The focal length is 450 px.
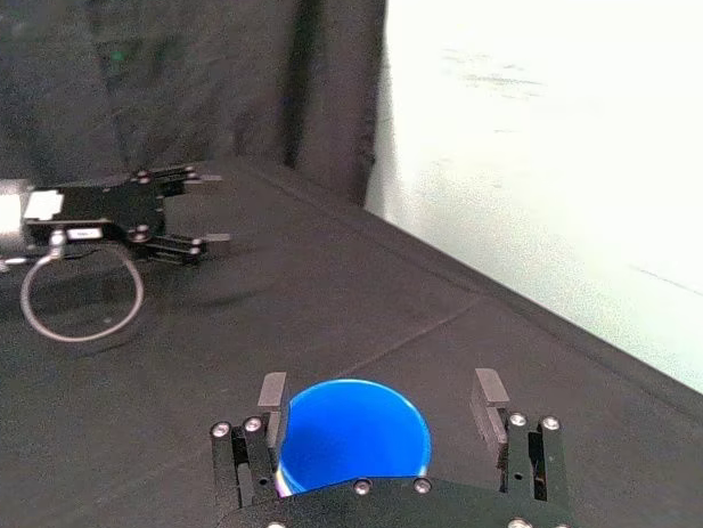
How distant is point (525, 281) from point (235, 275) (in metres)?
0.528

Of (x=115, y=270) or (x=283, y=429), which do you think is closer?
(x=283, y=429)

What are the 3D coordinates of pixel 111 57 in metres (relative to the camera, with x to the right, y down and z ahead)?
(-0.362, -0.310, 0.672)

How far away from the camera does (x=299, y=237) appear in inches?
22.55

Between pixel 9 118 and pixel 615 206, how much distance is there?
2.863 ft

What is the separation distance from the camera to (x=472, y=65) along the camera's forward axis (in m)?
0.763

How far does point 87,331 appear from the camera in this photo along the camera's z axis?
1.307ft

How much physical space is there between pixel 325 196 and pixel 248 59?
0.297 metres

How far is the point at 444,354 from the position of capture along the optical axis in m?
0.386

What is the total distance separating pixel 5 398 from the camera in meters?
0.330

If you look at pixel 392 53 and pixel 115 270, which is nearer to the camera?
pixel 115 270

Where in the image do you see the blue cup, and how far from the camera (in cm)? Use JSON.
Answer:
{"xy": [353, 438], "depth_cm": 21.3}

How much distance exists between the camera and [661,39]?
1.732ft

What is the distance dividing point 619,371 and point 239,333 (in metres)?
0.326

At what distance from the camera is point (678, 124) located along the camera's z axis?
21.08 inches

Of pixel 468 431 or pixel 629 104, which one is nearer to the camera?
pixel 468 431

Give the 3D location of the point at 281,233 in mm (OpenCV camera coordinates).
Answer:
(-90, -40, 581)

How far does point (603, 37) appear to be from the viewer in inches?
22.81
